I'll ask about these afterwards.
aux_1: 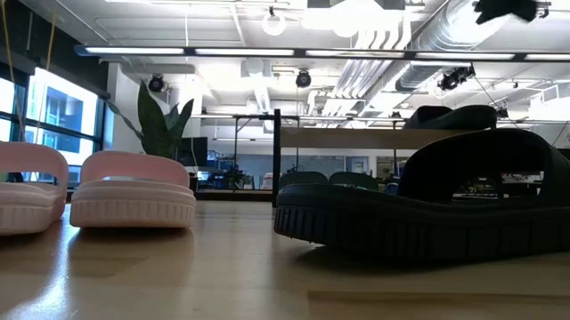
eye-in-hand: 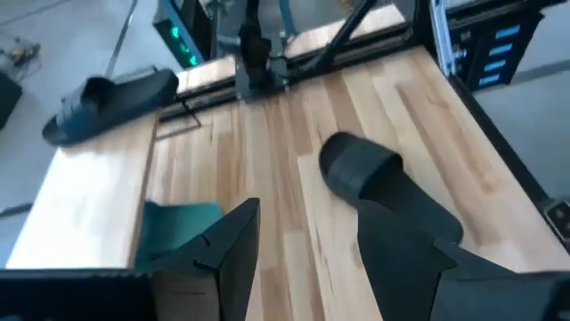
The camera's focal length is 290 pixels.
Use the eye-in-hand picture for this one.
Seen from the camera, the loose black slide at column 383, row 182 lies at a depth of 1.4ft.
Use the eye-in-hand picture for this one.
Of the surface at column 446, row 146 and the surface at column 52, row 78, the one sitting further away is the surface at column 52, row 78.
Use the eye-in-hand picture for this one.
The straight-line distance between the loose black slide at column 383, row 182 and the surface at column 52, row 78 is 11.5ft.
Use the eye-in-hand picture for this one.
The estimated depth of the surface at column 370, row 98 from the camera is 1.9ft.
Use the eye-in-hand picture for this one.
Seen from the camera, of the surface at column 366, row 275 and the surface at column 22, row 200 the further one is the surface at column 22, row 200.
